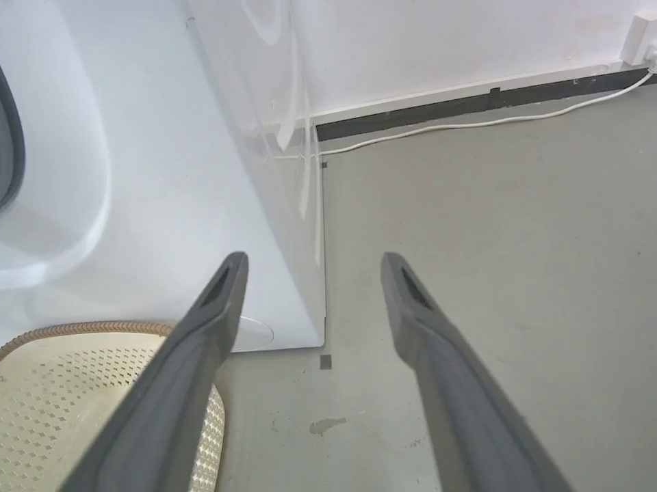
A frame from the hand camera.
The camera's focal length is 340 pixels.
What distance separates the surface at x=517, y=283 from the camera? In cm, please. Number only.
50.5
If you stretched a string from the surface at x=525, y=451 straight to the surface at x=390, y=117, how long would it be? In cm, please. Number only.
79.0
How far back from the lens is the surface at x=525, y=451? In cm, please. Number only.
5.8
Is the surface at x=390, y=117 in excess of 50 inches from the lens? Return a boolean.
false
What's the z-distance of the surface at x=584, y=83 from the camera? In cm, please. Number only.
71.6
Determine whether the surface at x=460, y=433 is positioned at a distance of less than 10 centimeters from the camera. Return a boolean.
true
